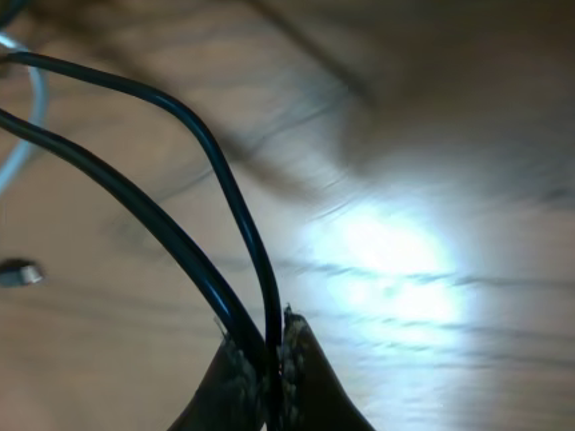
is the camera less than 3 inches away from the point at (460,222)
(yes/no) no
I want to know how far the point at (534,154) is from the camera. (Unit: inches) 4.6
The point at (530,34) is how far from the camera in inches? 4.2
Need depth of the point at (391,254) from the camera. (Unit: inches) 5.5
